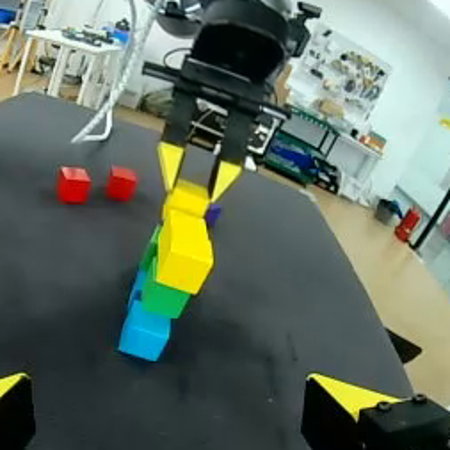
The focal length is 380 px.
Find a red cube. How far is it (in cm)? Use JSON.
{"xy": [73, 182], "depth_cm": 40.6}
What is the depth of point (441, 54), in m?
3.568
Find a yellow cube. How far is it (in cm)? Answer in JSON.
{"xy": [184, 242], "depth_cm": 25.8}
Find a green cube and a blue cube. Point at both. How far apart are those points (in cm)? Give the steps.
Green cube: pixel (164, 301), depth ≈ 26.8 cm
Blue cube: pixel (144, 333), depth ≈ 26.1 cm
Offset across the image ≈ 2.6 cm
Depth offset = 26.8 − 26.1 = 0.7 cm
Total distance = √(offset across the image² + depth offset²) = √(2.6² + 0.7²) = 2.7 cm
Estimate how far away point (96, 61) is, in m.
2.422
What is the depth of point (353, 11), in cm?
351.4
